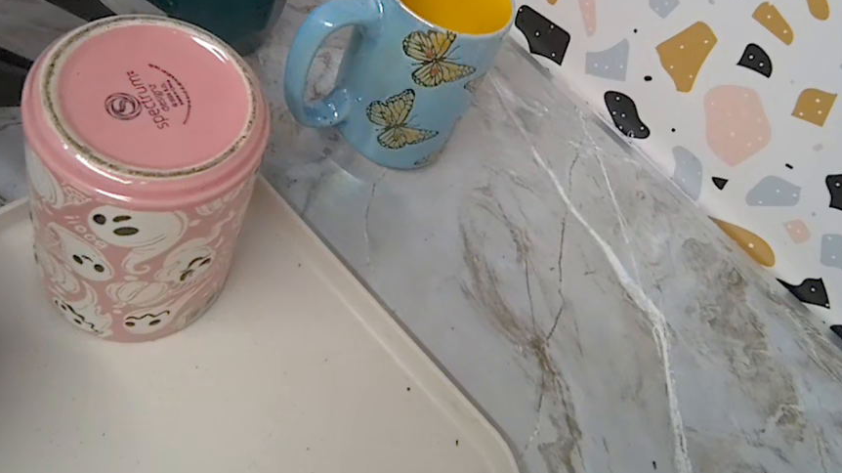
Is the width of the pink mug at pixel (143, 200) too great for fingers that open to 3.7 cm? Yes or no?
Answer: yes
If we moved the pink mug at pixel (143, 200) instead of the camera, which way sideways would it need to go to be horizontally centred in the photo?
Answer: right
